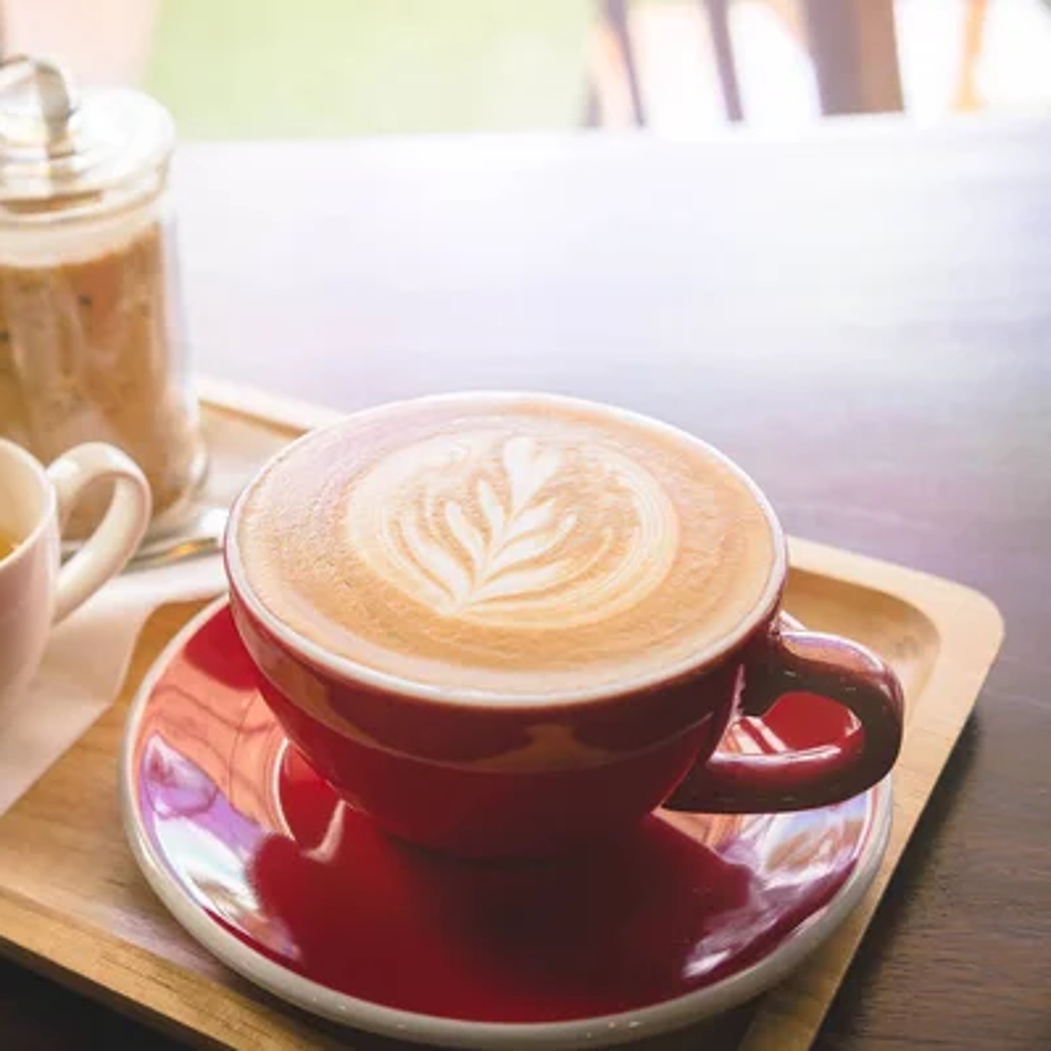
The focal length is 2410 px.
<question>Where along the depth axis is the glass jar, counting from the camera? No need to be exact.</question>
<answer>Approximately 57 cm.</answer>
